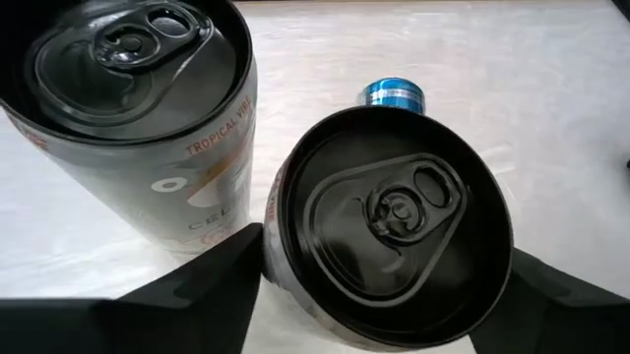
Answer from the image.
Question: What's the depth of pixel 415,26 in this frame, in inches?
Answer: 13in

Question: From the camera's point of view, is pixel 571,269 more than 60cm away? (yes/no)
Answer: no

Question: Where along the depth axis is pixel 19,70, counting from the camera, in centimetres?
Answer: 7cm

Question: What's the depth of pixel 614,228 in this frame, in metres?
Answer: 0.29m

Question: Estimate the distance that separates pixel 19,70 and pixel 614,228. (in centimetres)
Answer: 41cm

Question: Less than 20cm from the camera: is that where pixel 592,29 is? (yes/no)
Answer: no

